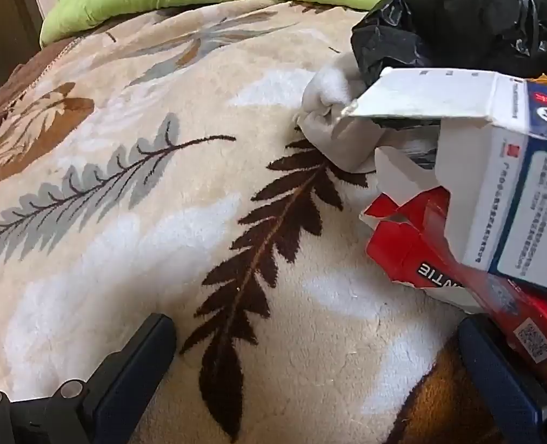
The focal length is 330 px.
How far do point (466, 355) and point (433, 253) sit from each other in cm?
3.6

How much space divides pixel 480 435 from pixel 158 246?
138 millimetres

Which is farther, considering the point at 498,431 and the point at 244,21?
the point at 244,21

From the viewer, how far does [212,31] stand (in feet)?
0.98

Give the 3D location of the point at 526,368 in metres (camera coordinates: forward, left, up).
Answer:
(0.063, -0.066, -0.040)

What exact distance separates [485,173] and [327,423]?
8.0cm

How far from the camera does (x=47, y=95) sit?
0.26m

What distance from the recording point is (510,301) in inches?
2.69

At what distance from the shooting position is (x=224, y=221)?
5.41 inches

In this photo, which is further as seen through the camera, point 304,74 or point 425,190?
point 304,74

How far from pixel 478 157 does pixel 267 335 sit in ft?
0.27

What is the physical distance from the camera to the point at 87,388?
2.78 inches

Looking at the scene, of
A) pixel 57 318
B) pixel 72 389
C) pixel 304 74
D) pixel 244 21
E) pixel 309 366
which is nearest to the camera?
pixel 72 389

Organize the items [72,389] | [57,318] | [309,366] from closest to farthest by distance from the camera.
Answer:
1. [72,389]
2. [309,366]
3. [57,318]

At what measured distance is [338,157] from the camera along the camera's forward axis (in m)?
0.14

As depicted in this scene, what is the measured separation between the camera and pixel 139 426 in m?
0.09

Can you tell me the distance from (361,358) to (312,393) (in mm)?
19

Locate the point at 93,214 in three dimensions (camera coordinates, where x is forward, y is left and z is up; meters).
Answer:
(0.157, 0.095, 0.004)

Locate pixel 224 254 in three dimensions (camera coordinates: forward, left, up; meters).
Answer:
(0.128, 0.019, -0.012)

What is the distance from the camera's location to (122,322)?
0.11 meters

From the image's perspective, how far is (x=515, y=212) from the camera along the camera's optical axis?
5.5cm

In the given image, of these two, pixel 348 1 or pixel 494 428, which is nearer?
pixel 494 428

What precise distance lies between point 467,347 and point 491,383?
1.7cm
